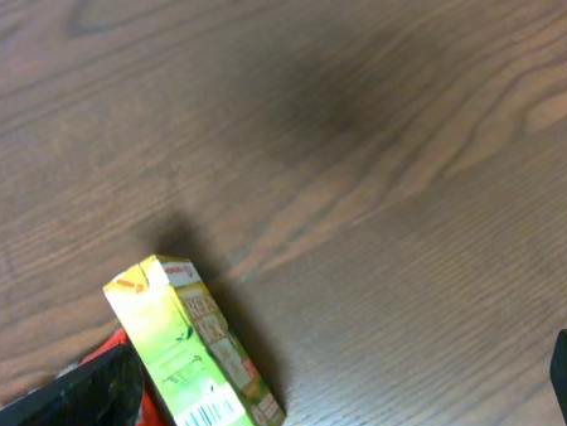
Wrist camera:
Question: distance from fingertips to the carton at <227, 414>?
Answer: roughly 0.163 m

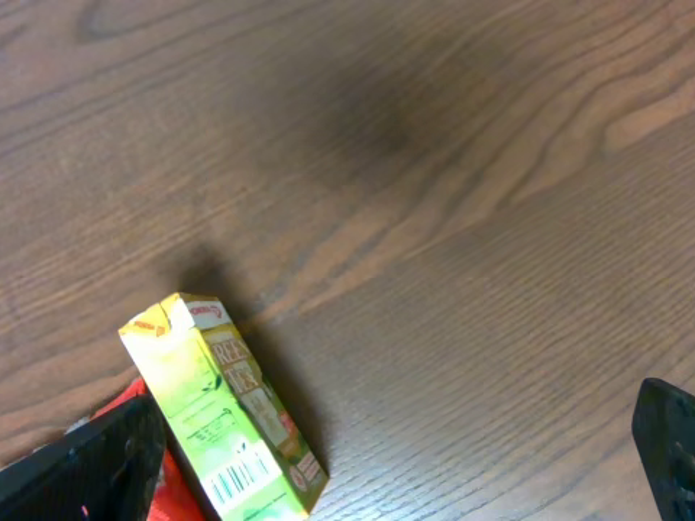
Question: distance from fingertips to the carton at <261, 472>?
Answer: roughly 0.162 m

